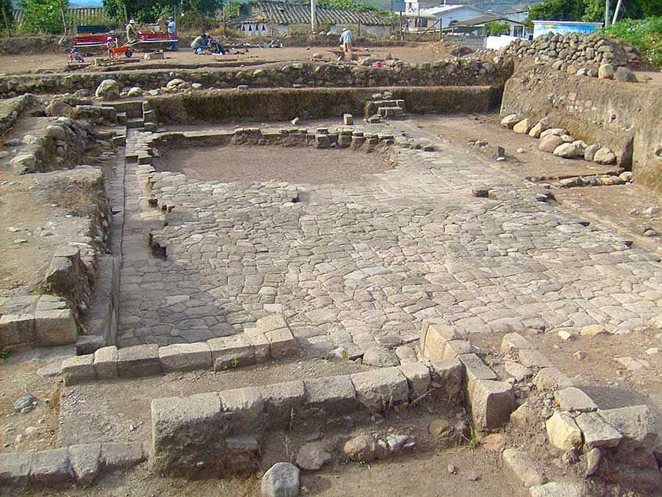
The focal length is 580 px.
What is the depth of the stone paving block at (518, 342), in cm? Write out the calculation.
Edges: (500, 351), (534, 346)
True size ≈ 26.4 cm
Size in pixels = sqrt((534 - 500)^2 + (351 - 346)^2) = 34 px
Distance from the camera = focal length * true size / size in pixels = 580 * 26.4 / 34 = 450.4 cm
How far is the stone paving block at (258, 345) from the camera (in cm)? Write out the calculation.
Edges: (252, 327), (266, 361)
True size ≈ 28.6 cm
Size in pixels = sqrt((266 - 252)^2 + (361 - 327)^2) = 37 px
Distance from the camera = focal length * true size / size in pixels = 580 * 28.6 / 37 = 448.3 cm
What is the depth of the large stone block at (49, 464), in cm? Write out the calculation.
Edges: (30, 476), (73, 476)
True size ≈ 24.7 cm
Size in pixels = 73 - 30 = 43 px
Distance from the camera = focal length * true size / size in pixels = 580 * 24.7 / 43 = 333.2 cm
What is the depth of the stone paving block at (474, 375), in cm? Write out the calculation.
Edges: (461, 354), (471, 395)
True size ≈ 29.3 cm
Size in pixels = sqrt((471 - 461)^2 + (395 - 354)^2) = 42 px
Distance from the camera = focal length * true size / size in pixels = 580 * 29.3 / 42 = 404.6 cm
